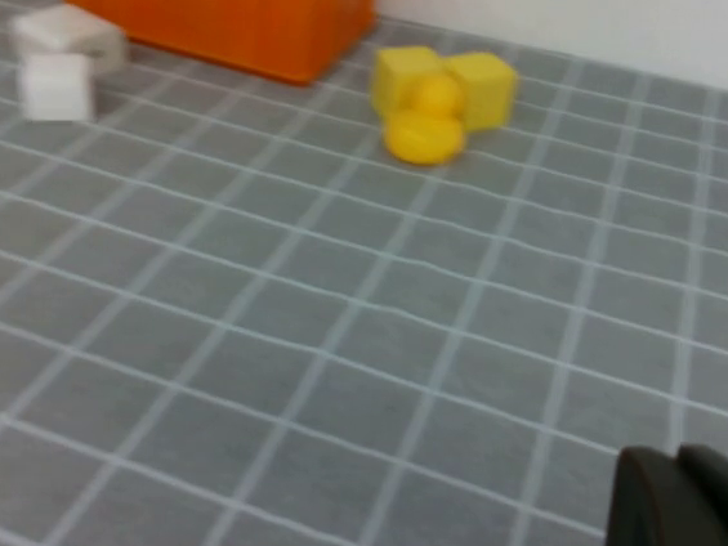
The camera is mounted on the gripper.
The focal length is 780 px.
The point at column 472, row 493 sits 299 mm from the camera.
The point at column 602, row 407 sits 340 mm from the camera.
The point at column 220, row 178 sits 448 mm from the camera.
The point at column 715, row 443 sits 330 mm from the camera.
The point at column 169, row 309 sits 361 mm from the camera.
The point at column 496, row 207 sits 451 mm from the camera.
The depth of the point at column 173, row 122 is 490 mm.
